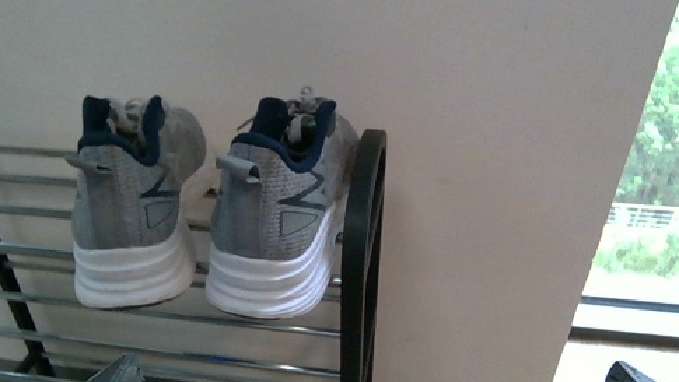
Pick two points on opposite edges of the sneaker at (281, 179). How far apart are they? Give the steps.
Actual span: about 15.2 cm
Edge pixels: (256, 316), (296, 101)
Apparent span = sqrt((296 - 256)^2 + (316 - 101)^2) = 219 px
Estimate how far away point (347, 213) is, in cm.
32.2
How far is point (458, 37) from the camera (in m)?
0.48
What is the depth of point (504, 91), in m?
0.50
